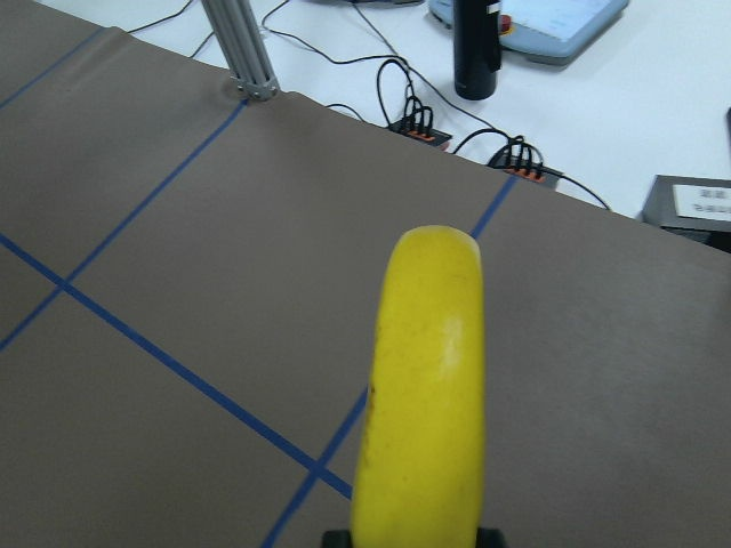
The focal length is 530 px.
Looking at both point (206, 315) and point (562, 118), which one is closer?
point (206, 315)

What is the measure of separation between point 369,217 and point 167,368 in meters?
0.280

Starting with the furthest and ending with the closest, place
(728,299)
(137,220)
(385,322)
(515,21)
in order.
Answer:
(515,21)
(137,220)
(728,299)
(385,322)

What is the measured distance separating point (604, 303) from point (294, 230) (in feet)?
1.153

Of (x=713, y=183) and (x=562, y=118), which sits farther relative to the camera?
(x=562, y=118)

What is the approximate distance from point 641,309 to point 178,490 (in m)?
0.471

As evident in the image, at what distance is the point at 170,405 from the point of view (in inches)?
21.21

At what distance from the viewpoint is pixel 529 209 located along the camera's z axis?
23.26 inches

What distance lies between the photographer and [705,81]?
2.577ft

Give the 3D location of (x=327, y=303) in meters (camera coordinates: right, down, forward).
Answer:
(-0.042, 0.034, 0.572)

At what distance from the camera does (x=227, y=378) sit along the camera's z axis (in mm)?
544

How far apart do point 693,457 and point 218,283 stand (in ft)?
1.627

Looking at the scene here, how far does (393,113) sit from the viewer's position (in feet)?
2.811

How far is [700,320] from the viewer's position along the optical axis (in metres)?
0.491

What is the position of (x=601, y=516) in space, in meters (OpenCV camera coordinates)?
(0.189, 0.196, 0.421)

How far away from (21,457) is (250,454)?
0.248 m

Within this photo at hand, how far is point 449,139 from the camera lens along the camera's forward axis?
78.2cm

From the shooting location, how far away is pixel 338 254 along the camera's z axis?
60.4cm

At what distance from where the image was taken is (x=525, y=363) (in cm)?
49.9

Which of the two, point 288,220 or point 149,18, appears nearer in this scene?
point 288,220

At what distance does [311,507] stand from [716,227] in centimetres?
52.1

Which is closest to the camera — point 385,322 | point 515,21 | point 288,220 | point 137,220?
point 385,322

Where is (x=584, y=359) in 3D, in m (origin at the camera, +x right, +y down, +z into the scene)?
(0.204, 0.081, 0.491)
